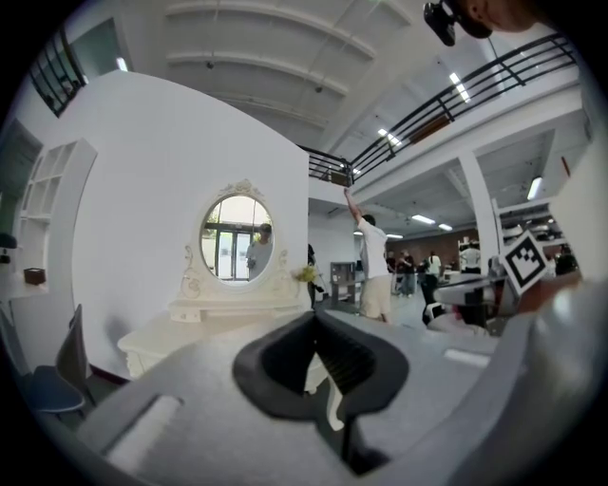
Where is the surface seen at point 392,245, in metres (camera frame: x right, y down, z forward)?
(3.386, 0.174, 5.370)

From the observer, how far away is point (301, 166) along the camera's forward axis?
3.794ft

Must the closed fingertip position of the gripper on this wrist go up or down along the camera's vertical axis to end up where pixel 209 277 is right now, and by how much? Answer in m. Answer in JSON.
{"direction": "down", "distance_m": 0.174}

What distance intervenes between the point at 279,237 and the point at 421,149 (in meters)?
2.461

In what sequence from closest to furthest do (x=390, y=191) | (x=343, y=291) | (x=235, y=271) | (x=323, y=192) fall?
(x=235, y=271) → (x=390, y=191) → (x=323, y=192) → (x=343, y=291)

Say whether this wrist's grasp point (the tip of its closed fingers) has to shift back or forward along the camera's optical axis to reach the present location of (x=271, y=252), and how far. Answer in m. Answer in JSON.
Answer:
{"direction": "forward", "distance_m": 0.833}

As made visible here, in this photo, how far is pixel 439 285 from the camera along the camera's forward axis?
5.876ft

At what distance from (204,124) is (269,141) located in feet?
1.863

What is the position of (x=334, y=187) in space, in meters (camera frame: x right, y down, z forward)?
(0.595, -1.258, 3.219)

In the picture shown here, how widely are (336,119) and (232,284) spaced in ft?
17.235

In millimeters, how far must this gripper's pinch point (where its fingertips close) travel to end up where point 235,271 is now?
926

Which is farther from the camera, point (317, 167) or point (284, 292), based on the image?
point (317, 167)

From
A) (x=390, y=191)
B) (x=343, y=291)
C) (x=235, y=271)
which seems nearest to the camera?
(x=235, y=271)

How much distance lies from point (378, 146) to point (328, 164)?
1.306 meters

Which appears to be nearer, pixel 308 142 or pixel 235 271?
pixel 235 271

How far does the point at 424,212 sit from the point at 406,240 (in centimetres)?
161.0

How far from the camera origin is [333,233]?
14.659 ft

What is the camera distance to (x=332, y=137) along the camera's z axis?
13.035 feet

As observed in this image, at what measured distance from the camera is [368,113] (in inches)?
107.78

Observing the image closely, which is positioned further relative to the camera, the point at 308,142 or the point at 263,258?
the point at 308,142

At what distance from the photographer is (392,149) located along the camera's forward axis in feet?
7.970

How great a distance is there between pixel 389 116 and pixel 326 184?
3.051 metres

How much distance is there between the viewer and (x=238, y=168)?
0.914m

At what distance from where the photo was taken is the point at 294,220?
1.067m

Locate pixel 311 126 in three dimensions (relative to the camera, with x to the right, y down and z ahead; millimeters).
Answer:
(61, -4102, 4347)

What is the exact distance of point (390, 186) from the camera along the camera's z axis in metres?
2.366

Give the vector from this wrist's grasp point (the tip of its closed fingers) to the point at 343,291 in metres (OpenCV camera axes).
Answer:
(0.954, 1.388, 3.776)
